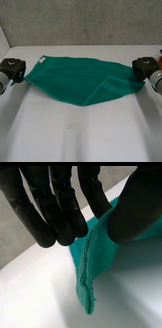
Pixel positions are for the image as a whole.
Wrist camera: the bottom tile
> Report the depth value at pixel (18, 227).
Around 490 mm.
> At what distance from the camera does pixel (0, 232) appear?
Approximately 482 mm.
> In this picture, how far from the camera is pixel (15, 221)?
Around 480 mm.
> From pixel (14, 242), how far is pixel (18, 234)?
Approximately 30 mm.
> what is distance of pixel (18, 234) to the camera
Depth: 500 mm.
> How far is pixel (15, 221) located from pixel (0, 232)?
It comes to 59 mm.
